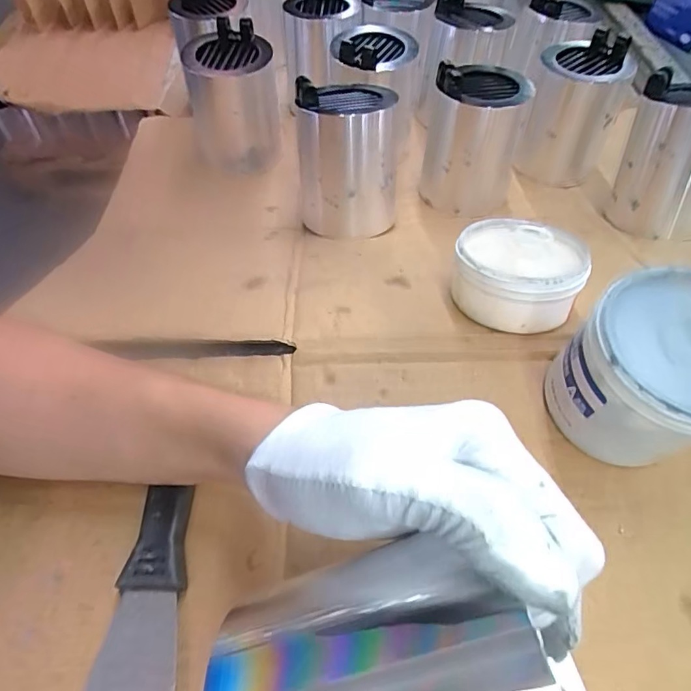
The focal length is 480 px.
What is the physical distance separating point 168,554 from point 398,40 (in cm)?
50.0

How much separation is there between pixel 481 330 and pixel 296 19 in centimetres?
42.2

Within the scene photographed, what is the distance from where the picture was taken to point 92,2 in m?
1.70

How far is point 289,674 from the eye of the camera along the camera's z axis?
166mm

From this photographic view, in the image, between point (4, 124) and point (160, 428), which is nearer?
point (160, 428)

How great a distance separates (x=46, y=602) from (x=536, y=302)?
31.2 cm

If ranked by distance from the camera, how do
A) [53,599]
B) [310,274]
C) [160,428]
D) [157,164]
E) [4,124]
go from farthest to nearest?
[4,124], [157,164], [310,274], [53,599], [160,428]

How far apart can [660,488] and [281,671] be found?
0.740ft

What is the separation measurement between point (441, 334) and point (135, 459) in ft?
0.66

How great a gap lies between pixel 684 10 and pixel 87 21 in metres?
1.92

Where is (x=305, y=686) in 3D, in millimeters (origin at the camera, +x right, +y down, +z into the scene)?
(-13, 115, 162)

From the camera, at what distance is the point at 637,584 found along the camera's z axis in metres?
0.24

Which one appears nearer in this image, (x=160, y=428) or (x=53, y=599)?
(x=160, y=428)

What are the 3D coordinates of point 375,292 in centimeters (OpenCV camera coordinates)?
(2.2, -3.9, 35.5)

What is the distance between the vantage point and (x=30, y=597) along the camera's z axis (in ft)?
0.78

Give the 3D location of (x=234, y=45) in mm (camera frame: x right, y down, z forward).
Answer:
(-111, -300, 484)

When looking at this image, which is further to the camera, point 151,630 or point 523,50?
point 523,50

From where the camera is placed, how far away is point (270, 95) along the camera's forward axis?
18.68 inches

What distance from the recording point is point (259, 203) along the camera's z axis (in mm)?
511

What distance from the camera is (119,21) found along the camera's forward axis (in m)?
1.74

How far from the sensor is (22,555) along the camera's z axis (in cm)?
25.0

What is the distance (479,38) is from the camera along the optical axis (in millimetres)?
508

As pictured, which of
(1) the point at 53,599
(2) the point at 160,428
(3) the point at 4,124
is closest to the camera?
(2) the point at 160,428
